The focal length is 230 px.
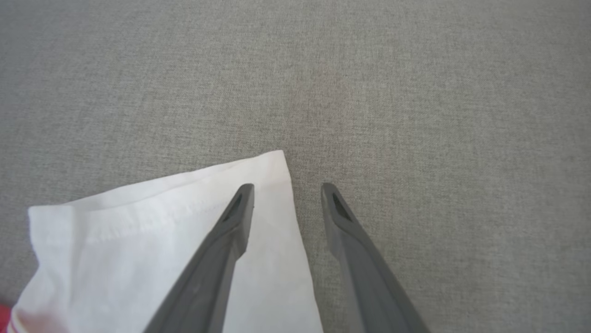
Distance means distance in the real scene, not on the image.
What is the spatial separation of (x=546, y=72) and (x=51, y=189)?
29.9 centimetres

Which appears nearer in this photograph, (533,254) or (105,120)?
(533,254)

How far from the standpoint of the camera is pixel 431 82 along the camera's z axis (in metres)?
0.129

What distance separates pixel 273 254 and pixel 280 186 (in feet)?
0.108

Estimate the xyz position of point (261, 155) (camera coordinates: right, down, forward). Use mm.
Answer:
(-17, -6, 120)

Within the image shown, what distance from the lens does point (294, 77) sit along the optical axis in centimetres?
13.4

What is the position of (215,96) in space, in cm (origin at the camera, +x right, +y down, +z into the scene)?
(-4.6, -4.0, 13.3)

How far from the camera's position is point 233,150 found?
0.404ft

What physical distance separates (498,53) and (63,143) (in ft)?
0.882

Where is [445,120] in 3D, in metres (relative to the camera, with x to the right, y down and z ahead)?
(0.082, -0.025, 0.122)

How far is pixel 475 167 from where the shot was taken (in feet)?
0.376

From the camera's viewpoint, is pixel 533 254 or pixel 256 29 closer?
pixel 533 254

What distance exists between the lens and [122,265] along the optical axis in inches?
4.24

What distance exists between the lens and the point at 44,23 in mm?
164

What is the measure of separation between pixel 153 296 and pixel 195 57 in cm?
13.4

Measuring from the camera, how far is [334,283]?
0.348 ft

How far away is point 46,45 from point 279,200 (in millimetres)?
208

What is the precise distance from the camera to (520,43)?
0.135 m

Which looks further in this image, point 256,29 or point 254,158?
point 256,29

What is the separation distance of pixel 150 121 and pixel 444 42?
0.183 meters

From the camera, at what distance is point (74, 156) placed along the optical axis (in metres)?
0.129
